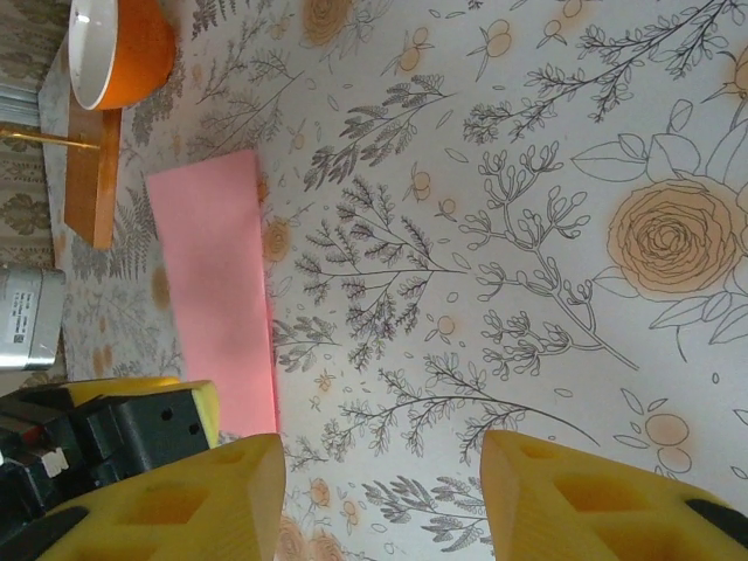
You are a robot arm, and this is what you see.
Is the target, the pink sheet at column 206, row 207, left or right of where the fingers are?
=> Left.
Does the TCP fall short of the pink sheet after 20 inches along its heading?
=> No.
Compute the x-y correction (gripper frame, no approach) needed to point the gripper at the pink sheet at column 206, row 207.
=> 5.3 inches left, 1.1 inches down.
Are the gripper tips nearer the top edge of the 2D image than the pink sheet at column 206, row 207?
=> No.
